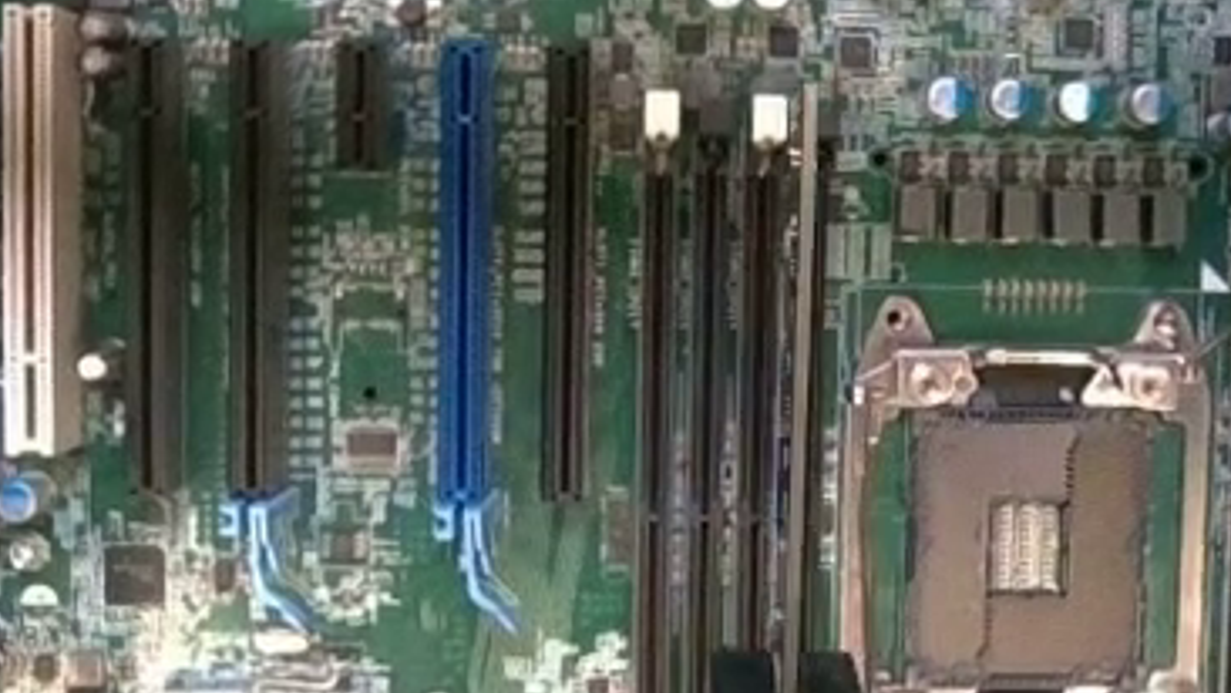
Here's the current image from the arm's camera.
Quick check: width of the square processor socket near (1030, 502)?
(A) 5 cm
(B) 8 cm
A

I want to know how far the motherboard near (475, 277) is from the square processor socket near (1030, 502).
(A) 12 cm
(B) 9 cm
A

